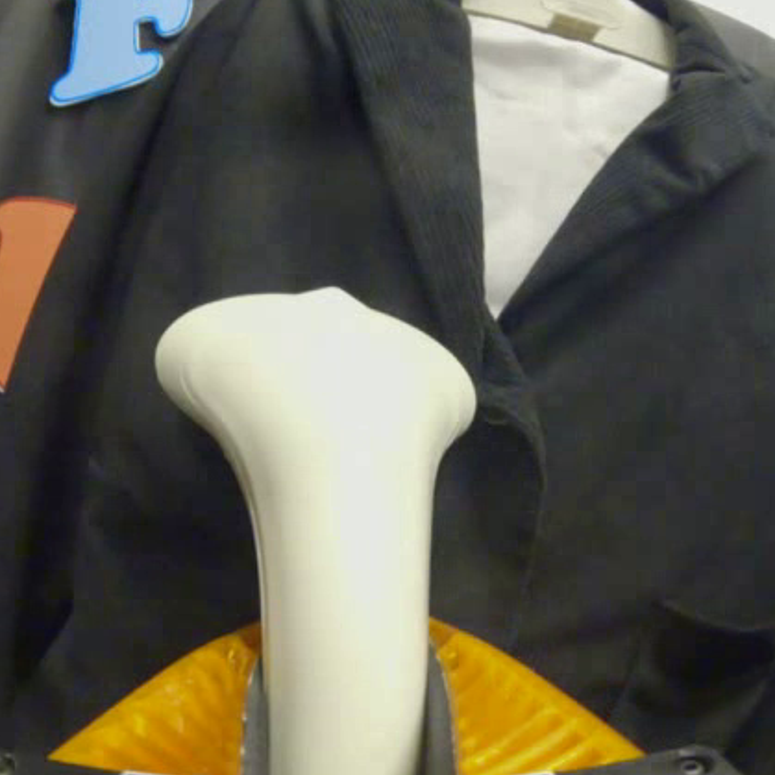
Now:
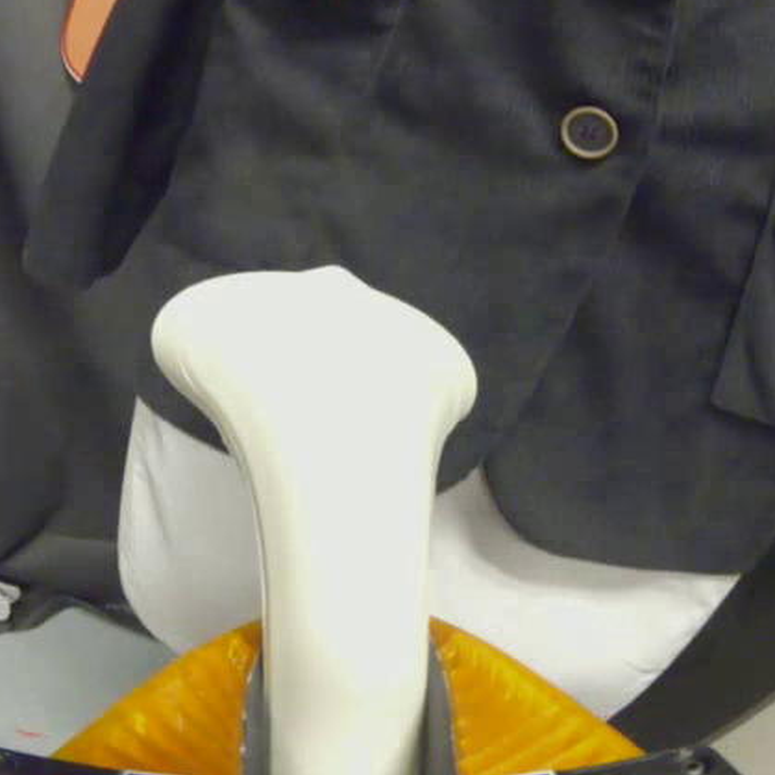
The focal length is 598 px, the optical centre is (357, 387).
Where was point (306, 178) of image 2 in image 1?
hidden
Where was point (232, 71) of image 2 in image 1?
[94, 582]
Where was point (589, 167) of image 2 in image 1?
hidden
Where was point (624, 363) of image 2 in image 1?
out of view
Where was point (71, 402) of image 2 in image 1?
[10, 682]
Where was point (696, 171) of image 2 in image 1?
[574, 661]
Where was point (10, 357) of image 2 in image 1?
out of view
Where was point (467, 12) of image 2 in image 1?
hidden
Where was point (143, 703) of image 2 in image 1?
on the gripper
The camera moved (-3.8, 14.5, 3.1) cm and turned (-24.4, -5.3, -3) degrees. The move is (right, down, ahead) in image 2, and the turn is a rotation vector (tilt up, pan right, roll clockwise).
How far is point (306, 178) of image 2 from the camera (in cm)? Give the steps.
In image 1: hidden, so can't triangulate
Estimated depth ≈ 23.4 cm
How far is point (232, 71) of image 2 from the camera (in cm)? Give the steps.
In image 1: (94, 582)
Lens distortion: too large to triangulate
Estimated depth ≈ 22.1 cm
